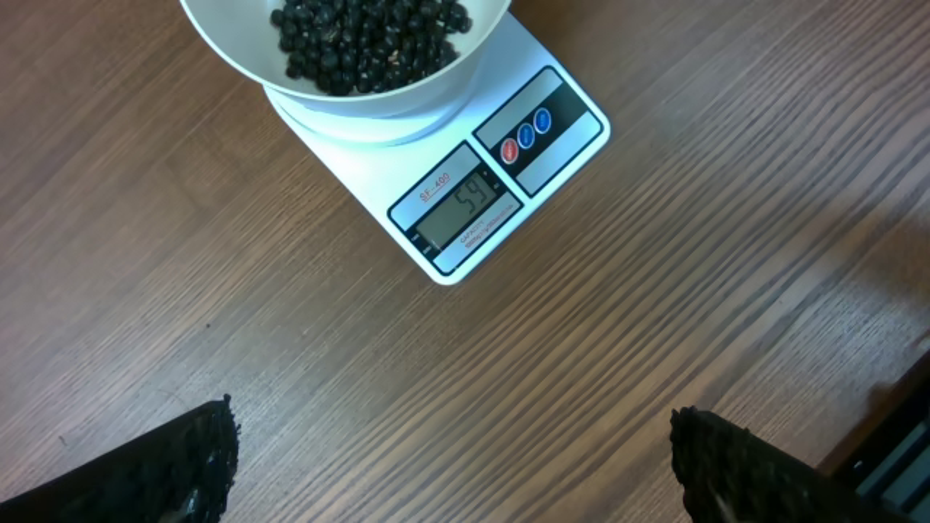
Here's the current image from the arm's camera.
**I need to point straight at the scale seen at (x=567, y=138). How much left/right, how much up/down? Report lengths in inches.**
2.5 to the right and 0.5 up

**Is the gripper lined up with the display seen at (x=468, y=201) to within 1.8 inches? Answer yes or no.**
yes

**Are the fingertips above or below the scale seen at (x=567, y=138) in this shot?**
below

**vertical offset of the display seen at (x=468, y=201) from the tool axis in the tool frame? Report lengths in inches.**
0.9 down

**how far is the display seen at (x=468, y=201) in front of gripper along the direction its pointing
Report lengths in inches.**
8.3

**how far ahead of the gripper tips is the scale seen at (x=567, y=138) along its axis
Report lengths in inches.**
9.1

